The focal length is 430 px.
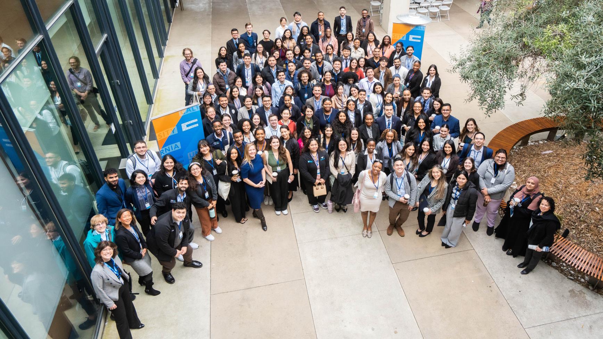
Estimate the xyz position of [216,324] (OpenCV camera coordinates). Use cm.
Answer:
(-121, 221, 609)

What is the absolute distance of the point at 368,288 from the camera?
657 centimetres

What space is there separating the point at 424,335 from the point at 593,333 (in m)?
2.34

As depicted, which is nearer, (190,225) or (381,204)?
(190,225)

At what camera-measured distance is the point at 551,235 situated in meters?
6.24

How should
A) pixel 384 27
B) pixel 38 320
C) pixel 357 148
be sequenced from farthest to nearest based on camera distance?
pixel 384 27 > pixel 357 148 > pixel 38 320

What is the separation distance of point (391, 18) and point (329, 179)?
10.0 meters

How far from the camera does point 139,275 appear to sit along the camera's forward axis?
6.22 metres

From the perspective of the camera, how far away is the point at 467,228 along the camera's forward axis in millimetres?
7641

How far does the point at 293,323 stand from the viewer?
6.09 metres

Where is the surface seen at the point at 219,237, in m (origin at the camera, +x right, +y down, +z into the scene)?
(-1.46, 1.20, 7.58)

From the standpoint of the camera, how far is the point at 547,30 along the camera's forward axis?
248 inches

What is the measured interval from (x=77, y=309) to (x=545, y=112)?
698cm

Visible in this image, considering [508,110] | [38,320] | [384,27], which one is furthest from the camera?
[384,27]

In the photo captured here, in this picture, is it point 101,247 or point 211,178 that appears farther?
point 211,178

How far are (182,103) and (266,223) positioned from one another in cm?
537

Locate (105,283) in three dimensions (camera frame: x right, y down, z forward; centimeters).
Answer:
(-239, 139, 521)

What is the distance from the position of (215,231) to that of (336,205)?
231 cm

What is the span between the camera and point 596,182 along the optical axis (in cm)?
786

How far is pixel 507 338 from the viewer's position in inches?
232

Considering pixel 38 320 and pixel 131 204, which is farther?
pixel 131 204

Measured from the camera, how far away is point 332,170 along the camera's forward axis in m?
7.53

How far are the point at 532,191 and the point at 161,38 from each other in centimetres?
1309
